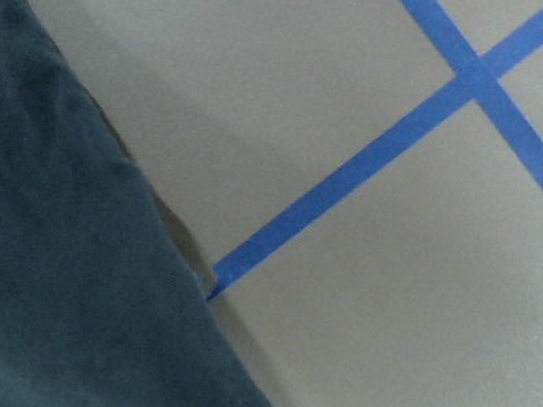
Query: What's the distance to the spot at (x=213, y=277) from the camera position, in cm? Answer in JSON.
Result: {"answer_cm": 23.4}
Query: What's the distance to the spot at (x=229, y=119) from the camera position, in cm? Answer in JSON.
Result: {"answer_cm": 23.0}
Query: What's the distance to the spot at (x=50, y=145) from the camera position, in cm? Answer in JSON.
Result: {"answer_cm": 21.1}
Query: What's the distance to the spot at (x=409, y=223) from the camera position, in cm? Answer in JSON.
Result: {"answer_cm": 22.7}
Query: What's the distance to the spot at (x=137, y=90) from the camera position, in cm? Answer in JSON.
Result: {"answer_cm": 23.2}
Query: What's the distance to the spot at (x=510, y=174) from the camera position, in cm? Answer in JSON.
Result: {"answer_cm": 22.4}
